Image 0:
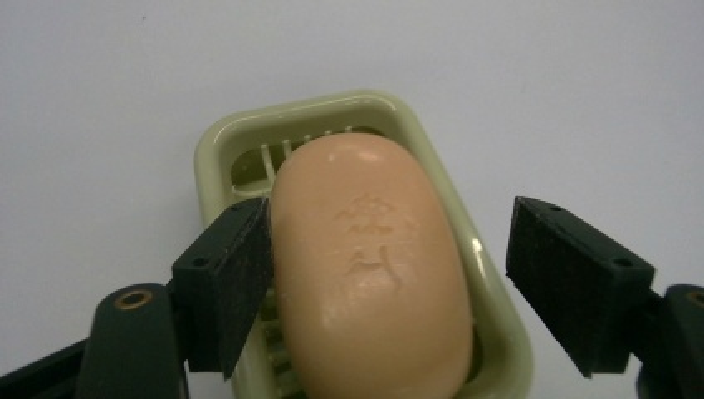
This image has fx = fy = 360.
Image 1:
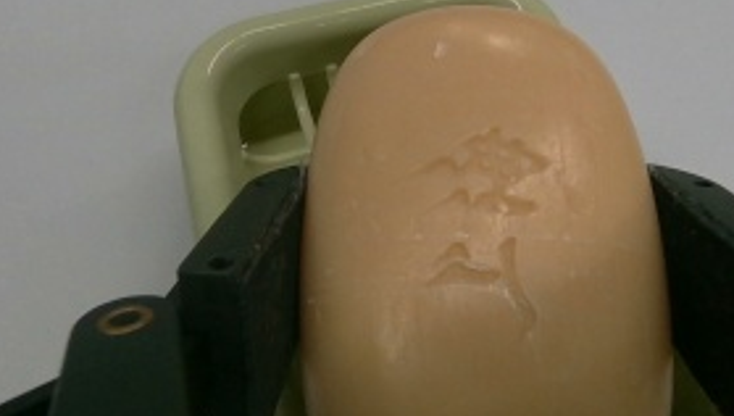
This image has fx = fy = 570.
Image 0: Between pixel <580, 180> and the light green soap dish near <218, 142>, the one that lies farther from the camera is pixel <580, 180>.
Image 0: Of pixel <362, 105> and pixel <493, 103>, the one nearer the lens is pixel <362, 105>.
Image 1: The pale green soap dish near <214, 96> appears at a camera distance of 117 millimetres.
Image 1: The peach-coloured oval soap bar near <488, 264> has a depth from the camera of 73 millimetres.
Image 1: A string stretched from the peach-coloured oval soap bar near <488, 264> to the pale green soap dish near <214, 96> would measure 71 millimetres.
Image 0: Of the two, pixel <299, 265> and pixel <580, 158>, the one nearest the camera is pixel <299, 265>.
